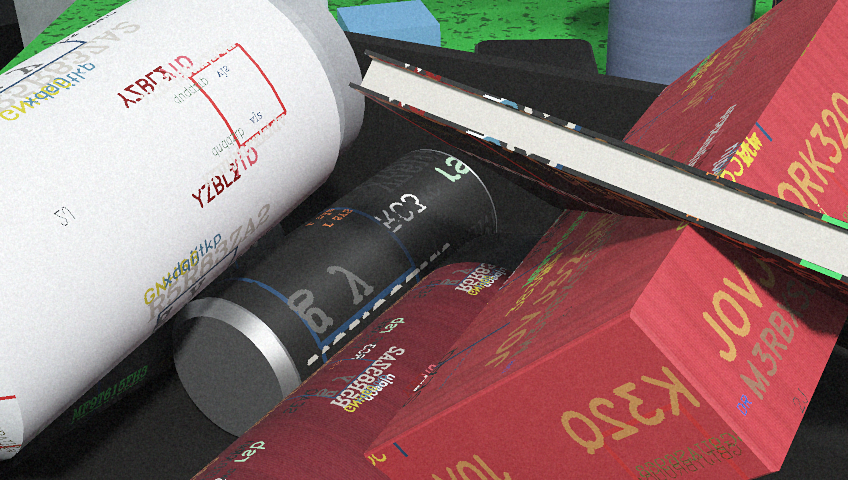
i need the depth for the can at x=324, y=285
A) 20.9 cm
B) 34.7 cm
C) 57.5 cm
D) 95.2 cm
B
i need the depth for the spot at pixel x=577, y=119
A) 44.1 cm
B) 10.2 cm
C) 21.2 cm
A
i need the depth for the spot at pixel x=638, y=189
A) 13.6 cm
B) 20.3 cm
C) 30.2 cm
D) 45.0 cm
B
